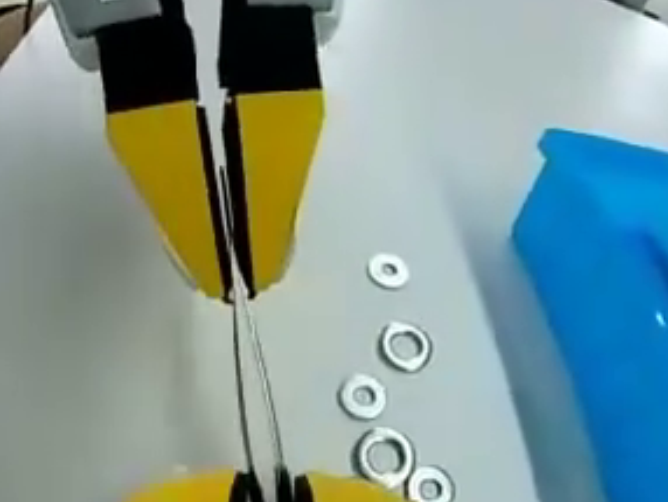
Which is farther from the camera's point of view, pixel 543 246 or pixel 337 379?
pixel 543 246

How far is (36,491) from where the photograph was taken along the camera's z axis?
10.9cm

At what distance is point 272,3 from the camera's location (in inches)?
4.15

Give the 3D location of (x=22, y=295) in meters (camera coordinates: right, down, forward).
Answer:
(-0.110, 0.016, 0.150)

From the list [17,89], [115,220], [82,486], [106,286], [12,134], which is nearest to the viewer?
[82,486]

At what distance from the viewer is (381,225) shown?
0.208 m

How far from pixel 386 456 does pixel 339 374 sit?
31mm

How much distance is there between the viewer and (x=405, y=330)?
17.3 centimetres

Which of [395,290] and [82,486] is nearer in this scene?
[82,486]

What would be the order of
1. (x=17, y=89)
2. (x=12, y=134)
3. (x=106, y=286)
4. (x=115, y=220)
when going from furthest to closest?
(x=17, y=89)
(x=12, y=134)
(x=115, y=220)
(x=106, y=286)

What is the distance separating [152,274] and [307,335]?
0.195 ft

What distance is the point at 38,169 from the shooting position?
193 mm

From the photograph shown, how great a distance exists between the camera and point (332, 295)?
0.178m

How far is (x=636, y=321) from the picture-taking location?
0.456 feet

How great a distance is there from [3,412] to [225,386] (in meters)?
0.072

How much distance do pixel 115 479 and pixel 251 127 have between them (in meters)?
0.102

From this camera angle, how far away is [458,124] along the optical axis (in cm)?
27.7

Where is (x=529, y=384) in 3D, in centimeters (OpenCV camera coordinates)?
(7.3, 4.8, 16.7)

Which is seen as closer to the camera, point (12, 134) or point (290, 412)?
point (290, 412)

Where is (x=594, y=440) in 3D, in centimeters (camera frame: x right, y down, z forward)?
(9.7, 6.8, 15.3)

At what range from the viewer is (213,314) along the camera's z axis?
6.42 inches

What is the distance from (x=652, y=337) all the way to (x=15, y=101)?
0.314m

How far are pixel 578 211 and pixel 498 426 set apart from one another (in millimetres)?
82
